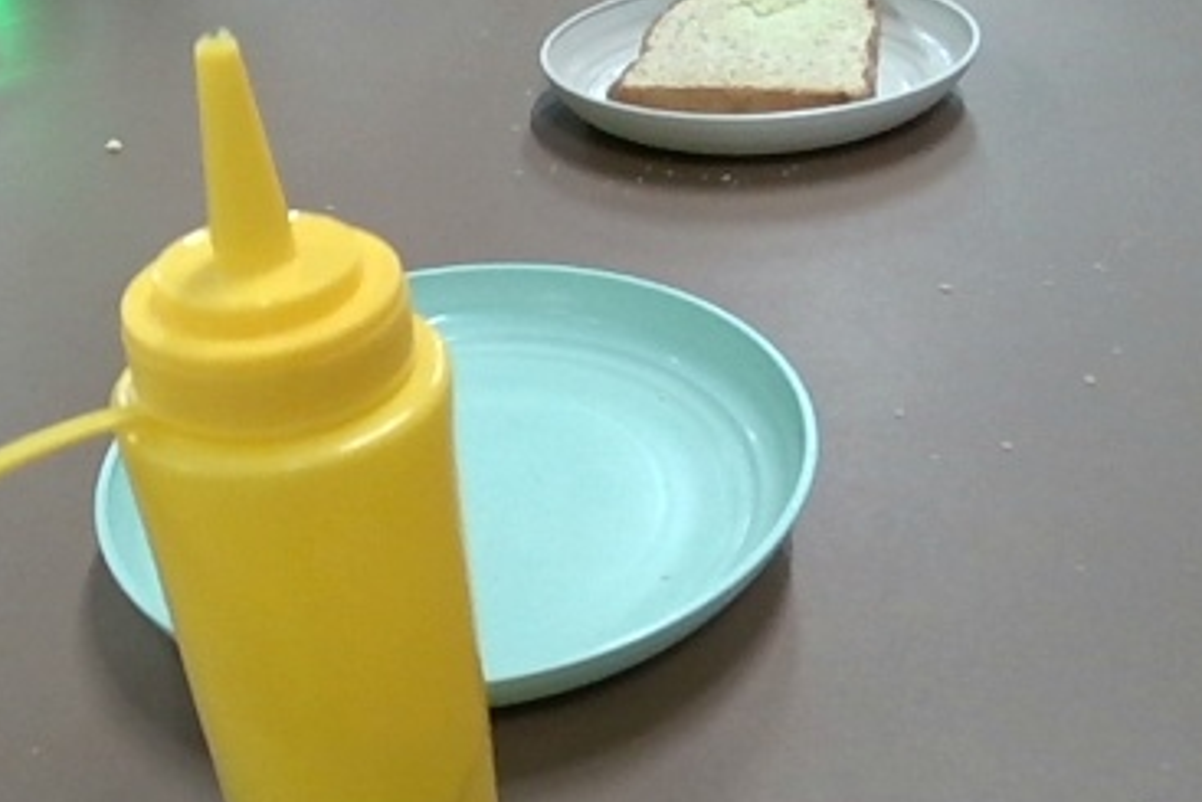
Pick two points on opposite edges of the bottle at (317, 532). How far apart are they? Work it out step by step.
True span: about 4.3 cm
Opposite edges: (154, 551), (460, 517)
Span in the image = sqrt((460 - 154)^2 + (551 - 517)^2) = 308 px
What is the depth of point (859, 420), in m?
0.38
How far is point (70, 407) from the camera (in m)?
0.44
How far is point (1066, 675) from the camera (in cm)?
29.5
